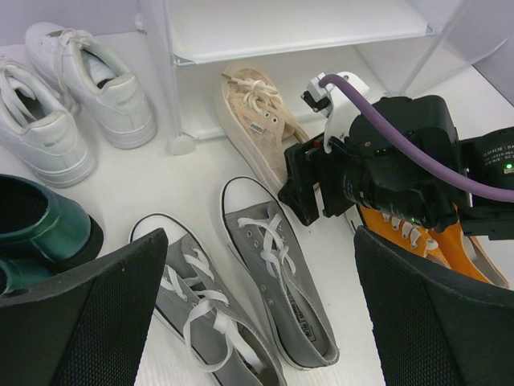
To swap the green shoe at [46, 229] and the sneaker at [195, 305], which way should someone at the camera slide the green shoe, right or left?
Right.

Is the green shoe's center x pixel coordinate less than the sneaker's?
Yes.

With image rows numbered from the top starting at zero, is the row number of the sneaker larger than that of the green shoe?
Yes.

